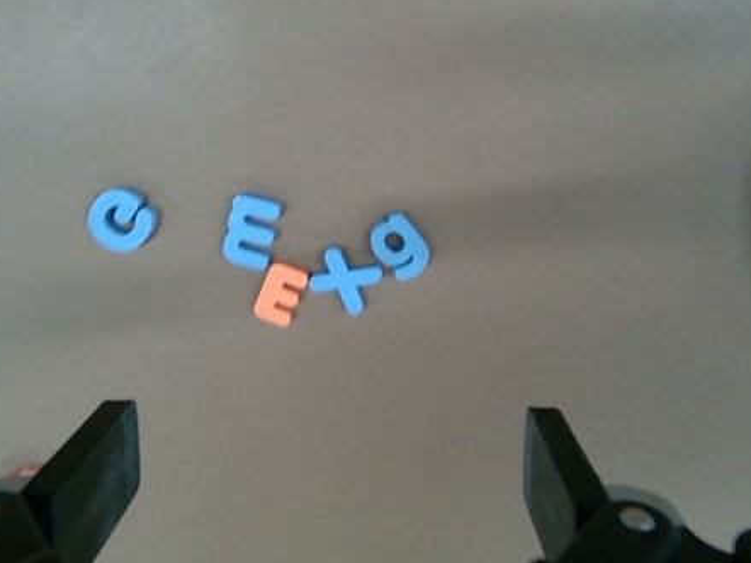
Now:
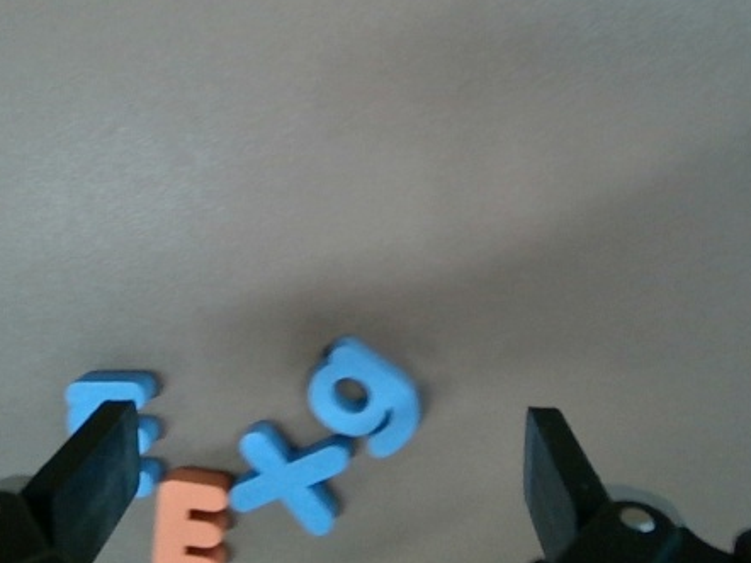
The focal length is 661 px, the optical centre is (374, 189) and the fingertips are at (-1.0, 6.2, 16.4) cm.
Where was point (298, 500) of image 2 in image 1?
[347, 293]
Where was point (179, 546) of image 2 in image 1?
[272, 301]
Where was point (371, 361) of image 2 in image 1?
[410, 226]
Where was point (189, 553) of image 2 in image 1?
[277, 307]
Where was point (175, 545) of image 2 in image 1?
[271, 300]
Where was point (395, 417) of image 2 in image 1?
[414, 260]
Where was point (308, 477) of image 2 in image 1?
[357, 281]
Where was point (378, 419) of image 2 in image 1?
[404, 259]
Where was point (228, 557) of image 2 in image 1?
[298, 314]
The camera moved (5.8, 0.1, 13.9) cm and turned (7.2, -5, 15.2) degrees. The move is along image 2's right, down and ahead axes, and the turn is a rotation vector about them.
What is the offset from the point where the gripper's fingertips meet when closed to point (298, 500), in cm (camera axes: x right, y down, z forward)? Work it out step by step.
In image 1: (347, 293)
Lens distortion: small
Corrected for the turn = (347, 293) rotated by (-7.2, 5, -15.2) degrees = (444, 376)
Disparity in x = 444 − 298 = 146 px
Pixels from centre = 444 − 374 = 70 px
Depth = (focal length × move right − pixels from centre × move ahead) / disparity = (661 × 5.8 − 70 × 13.9) / 146 = (3833.8 − 973) / 146 = 2860.8 / 146 = 19.6 cm
Right of the camera = (x − centre x) × depth / focal length = (298 − 374) × 19.6 / 661 = -2.3 cm
Down from the camera = (y − centre y) × depth / focal length = (500 − 189) × 19.6 / 661 = 9.2 cm
From the fingertips = (right, down, depth) − fingertips = (-2.3, 9.2, 19.6) − (-1.0, 6.2, 16.4) = (-1.3, 3.0, 3.2) cm
Between the fingers? no
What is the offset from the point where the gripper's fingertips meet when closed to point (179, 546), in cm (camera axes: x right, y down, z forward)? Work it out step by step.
In image 1: (272, 301)
Lens distortion: small
Corrected for the turn = (272, 301) rotated by (-7.2, 5, -15.2) degrees = (372, 403)
Disparity in x = 372 − 179 = 193 px
Pixels from centre = 372 − 374 = -2 px
Depth = (focal length × move right − pixels from centre × move ahead) / disparity = (661 × 5.8 − (-2) × 13.9) / 193 = (3833.8 − (-27.8)) / 193 = 3861.6 / 193 = 20.0 cm
Right of the camera = (x − centre x) × depth / focal length = (179 − 374) × 20.0 / 661 = -5.9 cm
Down from the camera = (y − centre y) × depth / focal length = (546 − 189) × 20.0 / 661 = 10.8 cm
From the fingertips = (right, down, depth) − fingertips = (-5.9, 10.8, 20.0) − (-1.0, 6.2, 16.4) = (-4.9, 4.6, 3.6) cm
Between the fingers? no
